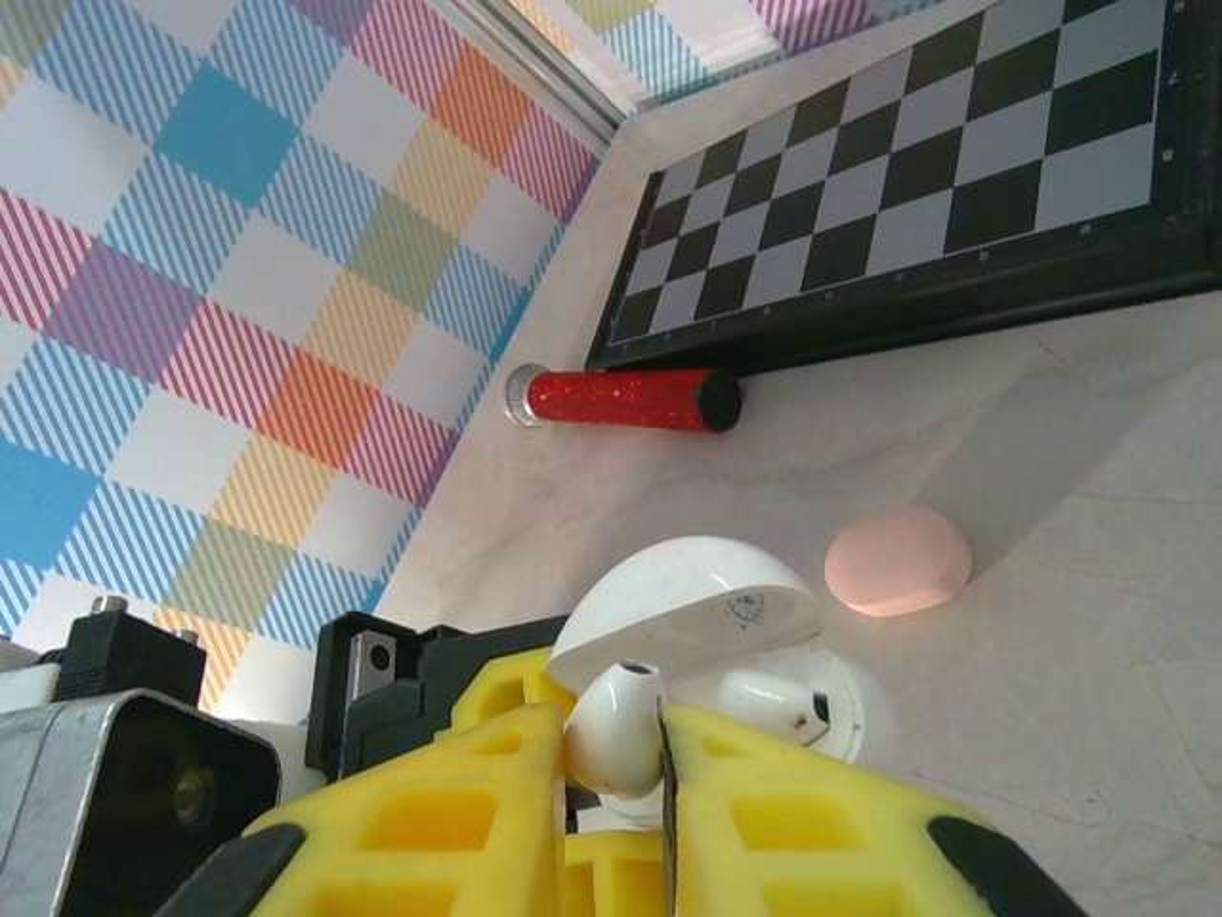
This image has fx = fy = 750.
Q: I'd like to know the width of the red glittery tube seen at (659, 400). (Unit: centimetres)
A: about 3.5 centimetres
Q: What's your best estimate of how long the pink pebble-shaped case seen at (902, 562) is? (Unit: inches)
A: about 2.3 inches
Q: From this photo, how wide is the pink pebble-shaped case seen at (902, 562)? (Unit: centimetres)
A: about 4.2 centimetres
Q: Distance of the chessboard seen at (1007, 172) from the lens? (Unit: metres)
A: about 0.338 metres
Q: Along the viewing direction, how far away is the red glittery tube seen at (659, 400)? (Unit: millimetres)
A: about 463 millimetres
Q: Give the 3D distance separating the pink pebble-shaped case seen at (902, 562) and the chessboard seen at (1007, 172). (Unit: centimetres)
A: about 18.5 centimetres
